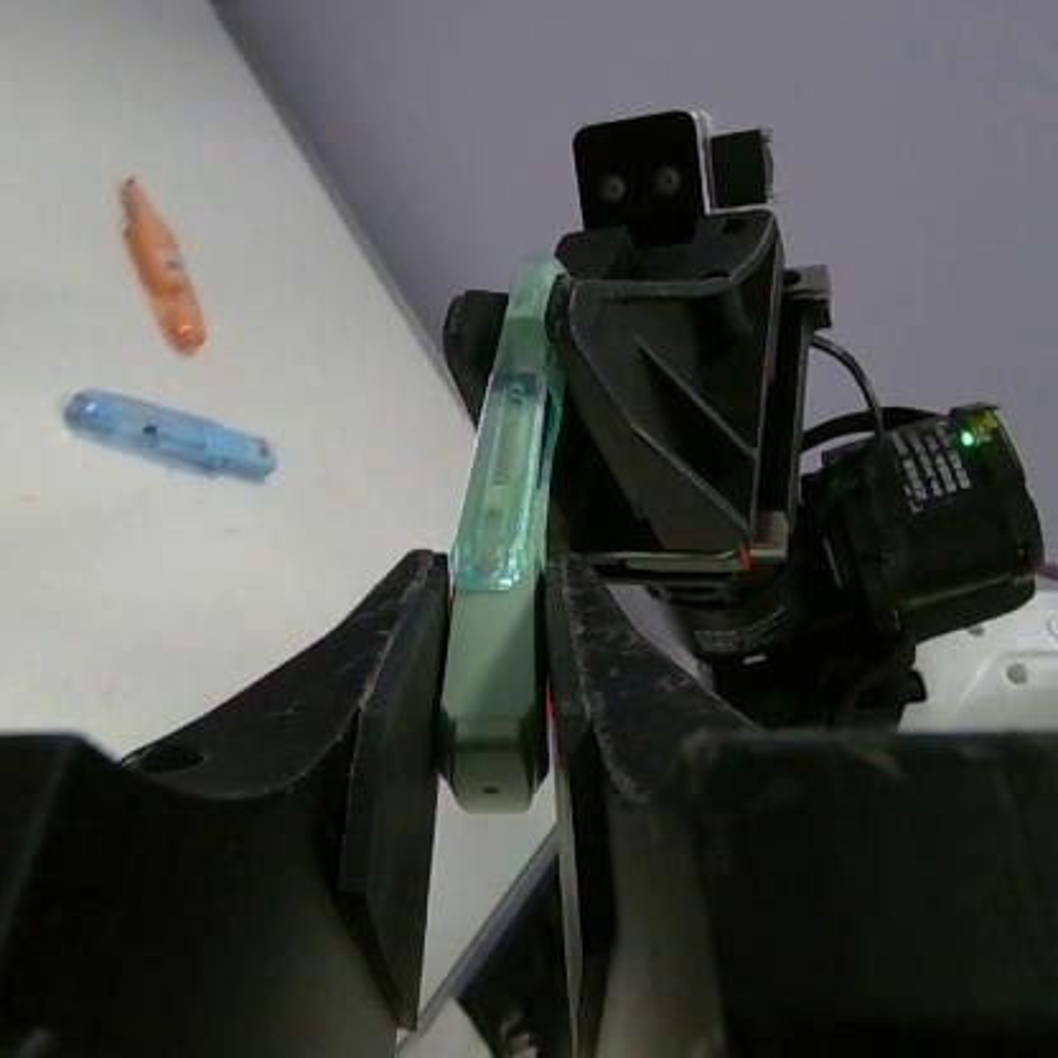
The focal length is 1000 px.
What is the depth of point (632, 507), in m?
0.217
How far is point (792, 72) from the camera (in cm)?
69.4
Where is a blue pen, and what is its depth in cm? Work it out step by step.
Pixel: (130, 423)
Opposite edges: (68, 405), (273, 465)
Size in pixels = sqrt((273 - 68)**2 + (465 - 405)**2) = 214 px
Physical size ~ 11.0 cm
Distance from the camera = focal length * physical size / size in pixels = 1000 * 11.0 / 214 = 51.4 cm
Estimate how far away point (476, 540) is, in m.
0.135
